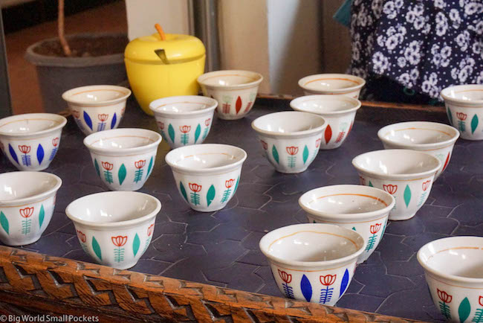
[request] What's the camera's distance to the cup with red flower design at pixel (313,260)? Reply in plain English.
[reply] About 28.6 in from the camera.
[request] What's the camera's distance to the yellow apple-shaped container? Reply in plain English.
[reply] About 41.6 in from the camera.
[request] What's the camera's distance to the container lid? Reply in plain English.
[reply] About 41.7 in from the camera.
[request] What's the camera's distance to the spot at pixel (315,17)? Reply in plain English.
[reply] About 52.5 in from the camera.
[request] What's the camera's distance to the spot at pixel (468,191)? Reply in plain English.
[reply] About 33.5 in from the camera.
[request] What's the camera's distance to the spot at pixel (123,200)? Reply in plain English.
[reply] About 30.9 in from the camera.
[request] How far is the container lid at pixel (169,46) from the yellow apple-shaped container at pixel (163,67)? Reply in plain English.
[reply] ~0.9 in
[request] how far away is the spot at pixel (397,227) from the camera in this shot
Reply in plain English.
[reply] Somewhere near 31.5 in.
